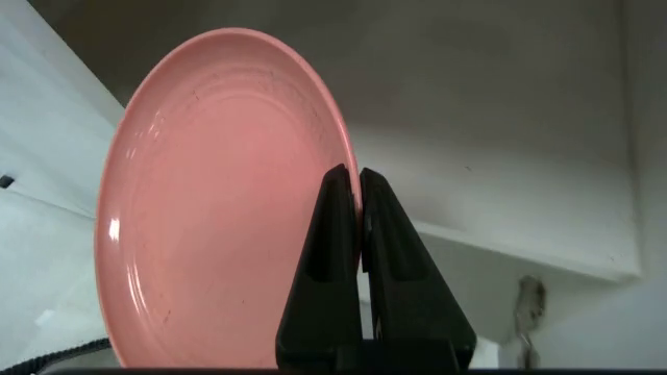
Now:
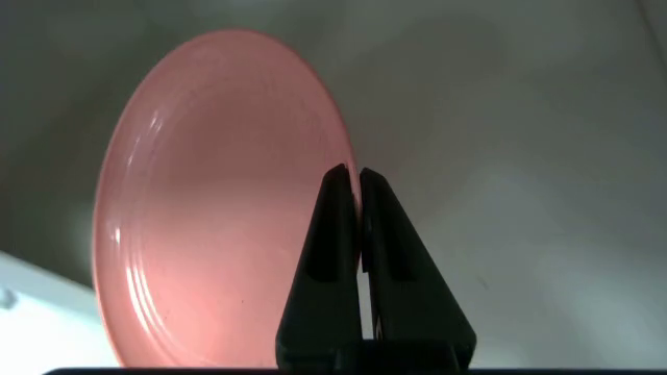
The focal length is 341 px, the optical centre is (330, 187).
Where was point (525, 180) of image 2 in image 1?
[517, 109]
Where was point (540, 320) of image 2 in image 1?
[510, 195]
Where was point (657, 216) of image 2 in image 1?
[598, 141]
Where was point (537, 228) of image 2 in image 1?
[519, 140]
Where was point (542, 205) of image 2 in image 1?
[525, 126]
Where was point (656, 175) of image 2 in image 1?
[604, 116]
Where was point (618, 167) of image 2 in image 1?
[582, 108]
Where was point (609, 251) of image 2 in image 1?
[563, 159]
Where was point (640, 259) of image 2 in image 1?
[581, 166]
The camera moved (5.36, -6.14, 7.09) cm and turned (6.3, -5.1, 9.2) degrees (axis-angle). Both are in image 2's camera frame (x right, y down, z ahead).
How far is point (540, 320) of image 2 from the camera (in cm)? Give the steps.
In image 1: (510, 195)
Lens distortion: small
Corrected for the turn = (510, 195) rotated by (-6.3, 5.1, -9.2) degrees = (554, 201)
Parallax in y = 201 − 320 = -119 px
Pixels from centre = 201 − 187 = 14 px
Depth = (focal length × move down − pixels from centre × move ahead) / parallax = (341 × (-6.14) − 14 × 7.09) / (-119) = (-2093.74 − 99.26) / (-119) = -2193 / (-119) = 18.4 cm
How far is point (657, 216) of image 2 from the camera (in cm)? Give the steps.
In image 1: (598, 141)
Lens distortion: small
Corrected for the turn = (598, 141) rotated by (-6.3, 5.1, -9.2) degrees = (637, 129)
Parallax in y = 129 − 216 = -87 px
Pixels from centre = 129 − 187 = -58 px
Depth = (focal length × move down − pixels from centre × move ahead) / parallax = (341 × (-6.14) − (-58) × 7.09) / (-87) = (-2093.74 − (-411.22)) / (-87) = -1682.52 / (-87) = 19.3 cm
